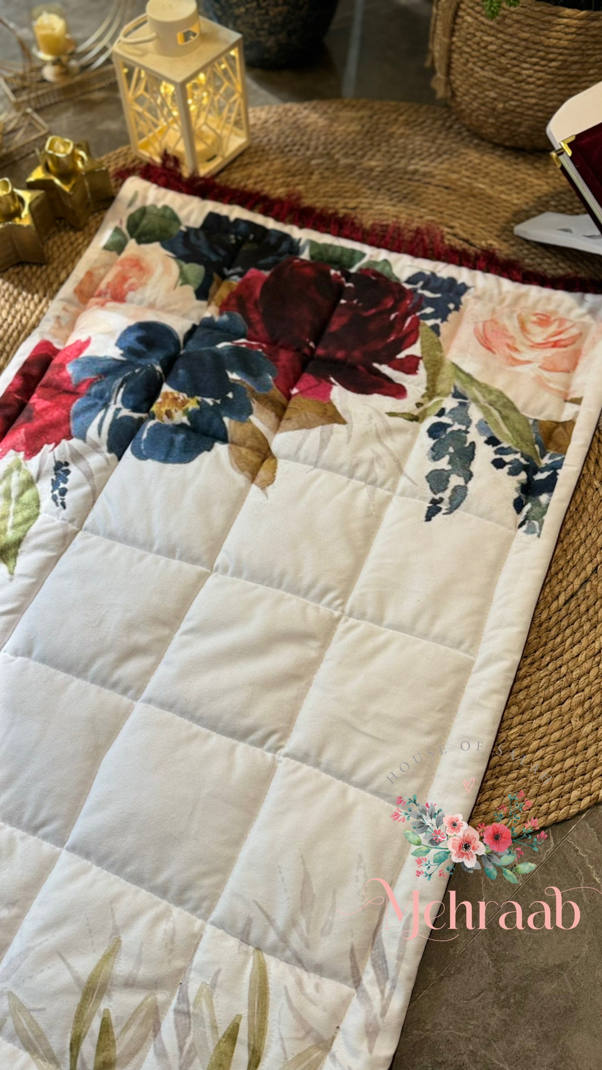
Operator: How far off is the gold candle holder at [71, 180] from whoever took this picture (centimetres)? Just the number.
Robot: 133.8
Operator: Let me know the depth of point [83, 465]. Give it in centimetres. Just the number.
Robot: 119.1
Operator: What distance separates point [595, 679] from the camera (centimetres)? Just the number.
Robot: 112.1
